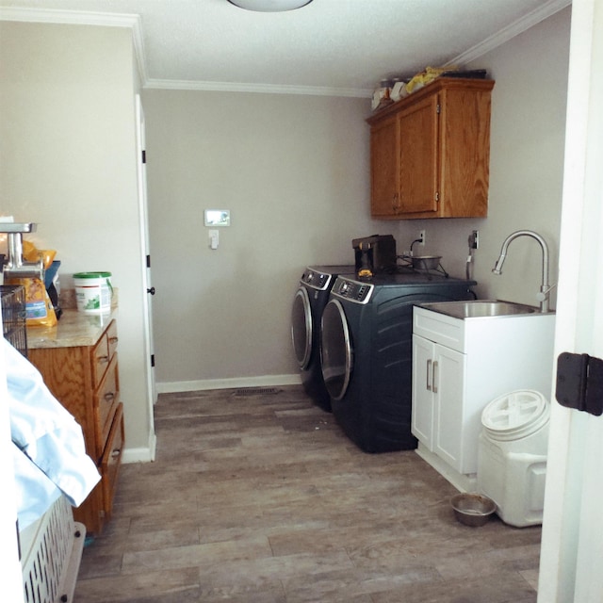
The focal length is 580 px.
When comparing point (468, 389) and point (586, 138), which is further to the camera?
point (468, 389)

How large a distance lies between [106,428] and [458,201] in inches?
85.9

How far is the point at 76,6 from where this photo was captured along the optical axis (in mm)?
2650

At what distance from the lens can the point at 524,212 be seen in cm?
296

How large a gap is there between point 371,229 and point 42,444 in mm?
3764

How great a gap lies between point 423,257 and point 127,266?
1.79 m

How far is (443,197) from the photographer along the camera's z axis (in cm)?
322

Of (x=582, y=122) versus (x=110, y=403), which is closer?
(x=582, y=122)

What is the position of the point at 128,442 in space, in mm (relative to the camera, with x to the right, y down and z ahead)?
(-912, 743, 3055)

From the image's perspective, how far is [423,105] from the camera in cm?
335

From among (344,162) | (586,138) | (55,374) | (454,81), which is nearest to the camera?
(586,138)

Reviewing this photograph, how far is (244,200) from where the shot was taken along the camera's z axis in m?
4.27

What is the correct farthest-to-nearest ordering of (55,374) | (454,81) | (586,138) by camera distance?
(454,81)
(55,374)
(586,138)

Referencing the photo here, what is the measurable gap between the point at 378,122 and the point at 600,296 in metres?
3.44

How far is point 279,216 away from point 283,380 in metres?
1.26

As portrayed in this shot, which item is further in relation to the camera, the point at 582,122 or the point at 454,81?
the point at 454,81

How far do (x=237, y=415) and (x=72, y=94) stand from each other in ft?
6.97

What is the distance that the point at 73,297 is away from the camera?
2867mm

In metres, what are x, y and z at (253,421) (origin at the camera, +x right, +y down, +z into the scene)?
(-0.30, 0.76, 3.67)

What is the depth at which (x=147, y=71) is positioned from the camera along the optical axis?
3.74 metres

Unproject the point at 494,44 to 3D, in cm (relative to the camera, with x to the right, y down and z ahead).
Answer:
(105, -140, 315)

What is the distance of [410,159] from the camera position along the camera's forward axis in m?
3.58

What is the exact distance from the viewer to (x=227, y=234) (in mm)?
4273
